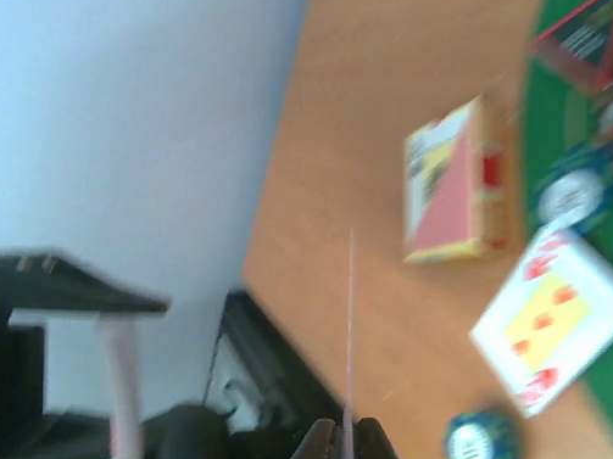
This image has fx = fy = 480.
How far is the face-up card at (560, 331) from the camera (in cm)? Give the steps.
Actual size: about 6.3 cm
Endpoints: (507, 278), (591, 362)
Apparent size = sqrt((591 - 507)^2 + (362 - 278)^2) = 119 px
Depth = focal length * actual size / apparent size = 480 * 6.3 / 119 = 25.4 cm
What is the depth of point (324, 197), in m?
0.47
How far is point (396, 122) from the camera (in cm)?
38.7
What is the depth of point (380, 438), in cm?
8.1
